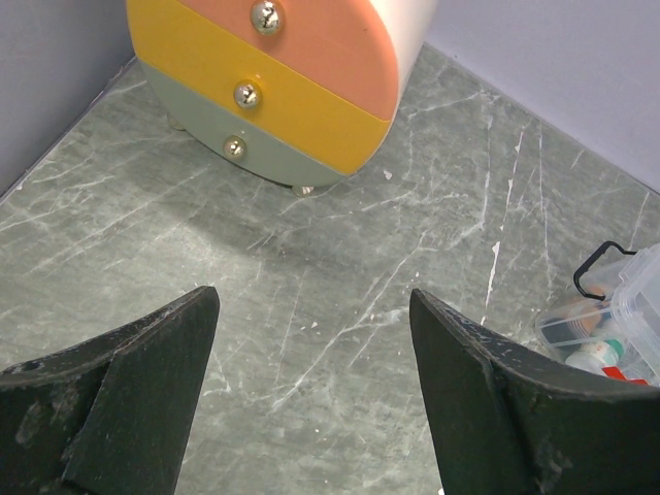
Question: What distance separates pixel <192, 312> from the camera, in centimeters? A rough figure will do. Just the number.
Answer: 12

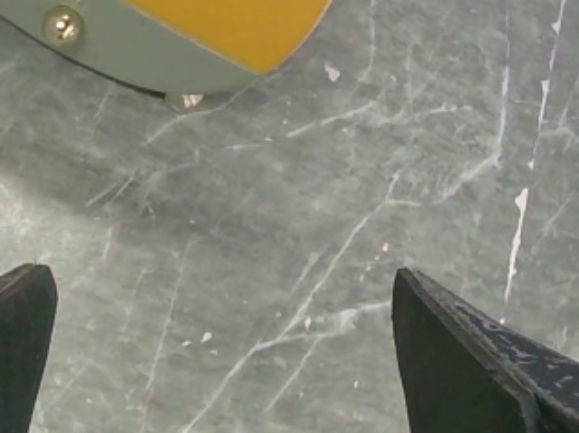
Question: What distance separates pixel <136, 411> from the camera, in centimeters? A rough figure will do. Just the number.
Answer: 39

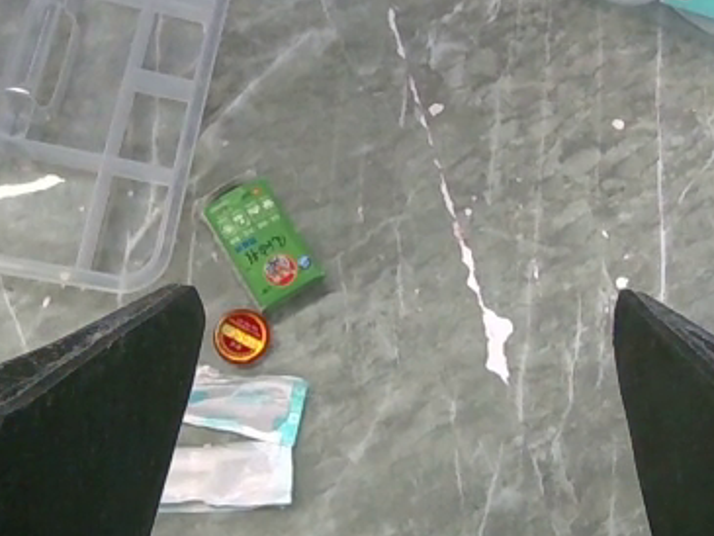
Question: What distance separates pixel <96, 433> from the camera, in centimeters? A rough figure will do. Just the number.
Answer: 11

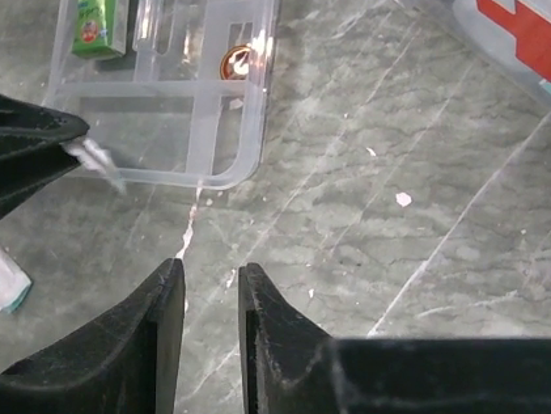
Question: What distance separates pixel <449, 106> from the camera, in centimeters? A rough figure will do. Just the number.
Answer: 26

